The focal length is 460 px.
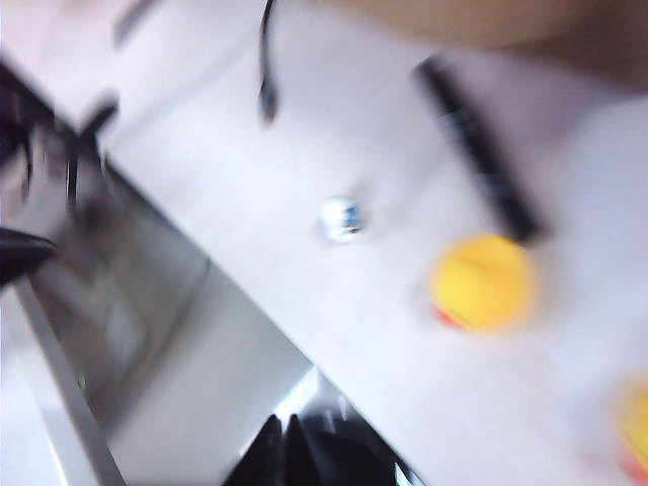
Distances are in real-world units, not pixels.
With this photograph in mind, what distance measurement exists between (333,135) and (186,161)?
13.8 cm

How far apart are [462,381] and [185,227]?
0.775 ft

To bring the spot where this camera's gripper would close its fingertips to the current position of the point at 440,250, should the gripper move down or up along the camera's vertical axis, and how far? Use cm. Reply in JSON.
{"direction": "up", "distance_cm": 3.2}

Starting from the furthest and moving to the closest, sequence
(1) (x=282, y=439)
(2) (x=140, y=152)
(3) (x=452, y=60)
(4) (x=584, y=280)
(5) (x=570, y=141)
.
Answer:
(2) (x=140, y=152) > (3) (x=452, y=60) > (5) (x=570, y=141) > (4) (x=584, y=280) > (1) (x=282, y=439)

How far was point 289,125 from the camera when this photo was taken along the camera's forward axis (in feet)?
1.179

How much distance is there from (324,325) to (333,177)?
10.4 centimetres

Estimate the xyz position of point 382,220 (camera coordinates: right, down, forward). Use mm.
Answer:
(33, -13, 290)

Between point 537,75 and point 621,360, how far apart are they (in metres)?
0.174

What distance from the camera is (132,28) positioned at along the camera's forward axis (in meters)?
0.528

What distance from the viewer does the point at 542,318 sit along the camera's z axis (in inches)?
9.01

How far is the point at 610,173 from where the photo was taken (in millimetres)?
243

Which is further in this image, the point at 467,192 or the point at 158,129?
the point at 158,129

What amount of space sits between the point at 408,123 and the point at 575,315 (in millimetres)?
159

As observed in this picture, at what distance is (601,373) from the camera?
0.688 feet

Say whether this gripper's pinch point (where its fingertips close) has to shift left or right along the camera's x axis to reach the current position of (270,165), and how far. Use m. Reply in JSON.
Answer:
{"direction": "left", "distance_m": 0.036}

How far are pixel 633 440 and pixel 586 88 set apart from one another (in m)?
0.193

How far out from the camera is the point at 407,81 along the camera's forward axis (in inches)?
12.85

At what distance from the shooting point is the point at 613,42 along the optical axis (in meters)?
0.228

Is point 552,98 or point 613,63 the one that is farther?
point 552,98

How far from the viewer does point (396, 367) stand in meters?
0.250

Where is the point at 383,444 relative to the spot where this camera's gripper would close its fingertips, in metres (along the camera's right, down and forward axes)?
(0.037, 0.069, 0.146)

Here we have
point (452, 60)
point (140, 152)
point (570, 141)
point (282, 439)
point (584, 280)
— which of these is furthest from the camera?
point (140, 152)

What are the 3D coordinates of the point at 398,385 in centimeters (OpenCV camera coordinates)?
(3.7, 7.7, 24.6)

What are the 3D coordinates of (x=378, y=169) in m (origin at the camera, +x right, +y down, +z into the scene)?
(0.032, -0.048, 0.306)

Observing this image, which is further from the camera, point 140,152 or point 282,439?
point 140,152

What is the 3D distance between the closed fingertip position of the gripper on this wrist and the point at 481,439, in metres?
0.159

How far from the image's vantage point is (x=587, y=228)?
23.7cm
